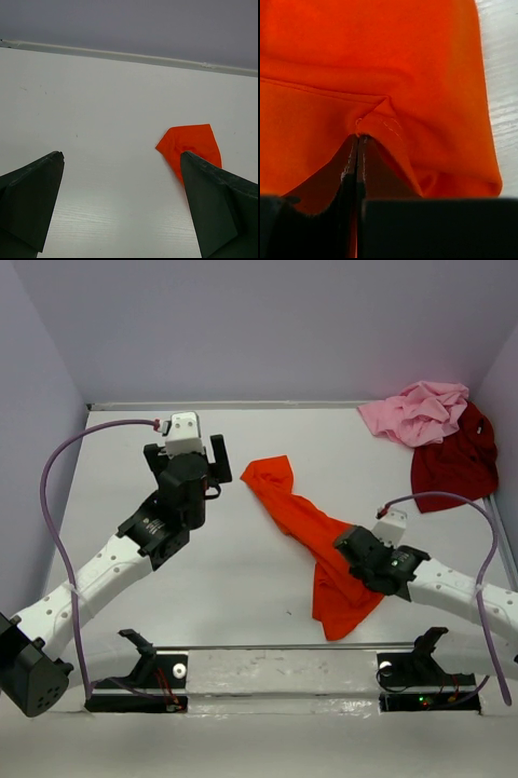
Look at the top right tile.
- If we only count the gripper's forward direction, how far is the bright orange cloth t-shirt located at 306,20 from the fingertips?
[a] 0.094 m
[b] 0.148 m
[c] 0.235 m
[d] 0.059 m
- d
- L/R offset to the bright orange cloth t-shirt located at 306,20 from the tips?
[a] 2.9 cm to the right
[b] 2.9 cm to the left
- b
